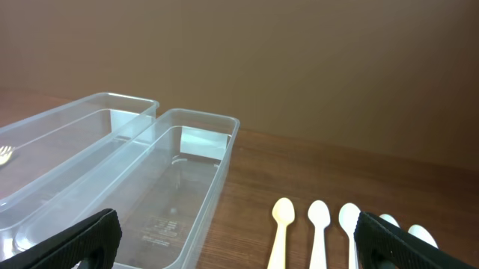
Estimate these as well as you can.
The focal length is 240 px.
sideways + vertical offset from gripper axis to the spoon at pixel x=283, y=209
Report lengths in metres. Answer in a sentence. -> To line the gripper up with the spoon at pixel x=283, y=209 in its own frame, it should move 0.067 m to the right and 0.183 m down.
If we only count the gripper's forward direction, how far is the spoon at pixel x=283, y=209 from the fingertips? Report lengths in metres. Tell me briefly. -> Close to 0.212 m.
